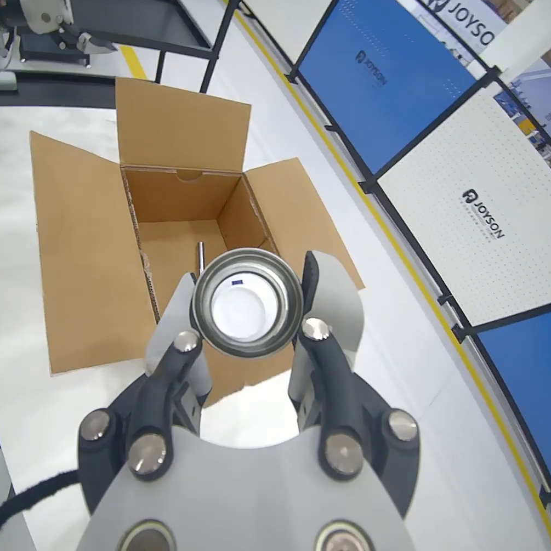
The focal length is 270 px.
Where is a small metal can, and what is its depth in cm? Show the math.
Position in the image: (248, 296)
Endpoints: (191, 302), (303, 302)
Span in pixels = 303 - 191 = 112 px
True span ≈ 4.1 cm
Distance = focal length · true span / span in pixels = 270 · 4.1 / 112 = 9.9 cm
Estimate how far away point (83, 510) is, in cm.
33.3
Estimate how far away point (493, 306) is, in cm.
189.5
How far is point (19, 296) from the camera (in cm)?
40.8
